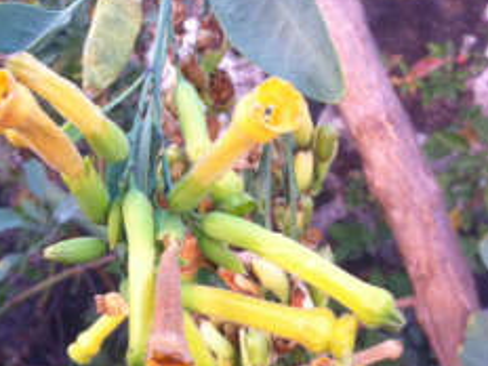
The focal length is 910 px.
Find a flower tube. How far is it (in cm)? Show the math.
Position in the image: (308, 268)
Edges: (205, 215), (402, 320)
Size in pixels = √((402 - 205)² + (320 - 215)²) = 223 px
Real size ≈ 4.0 cm
Distance = focal length × real size / size in pixels = 910 × 4.0 / 223 = 16.3 cm
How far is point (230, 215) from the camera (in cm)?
16.9
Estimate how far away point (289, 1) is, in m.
0.159
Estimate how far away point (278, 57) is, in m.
0.156
